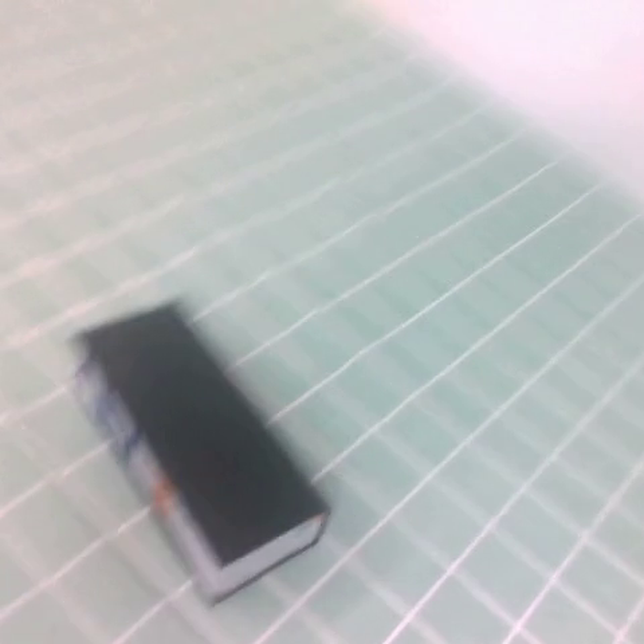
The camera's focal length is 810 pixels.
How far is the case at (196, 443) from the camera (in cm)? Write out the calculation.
Real size ≈ 17.0 cm
Opposite edges: (116, 318), (274, 566)
Apparent size = sqrt((274 - 116)^2 + (566 - 318)^2) = 294 px
Depth = focal length * real size / apparent size = 810 * 17.0 / 294 = 46.8 cm
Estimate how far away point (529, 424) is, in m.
0.565
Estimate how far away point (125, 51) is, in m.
0.740
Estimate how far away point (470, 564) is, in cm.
47.7
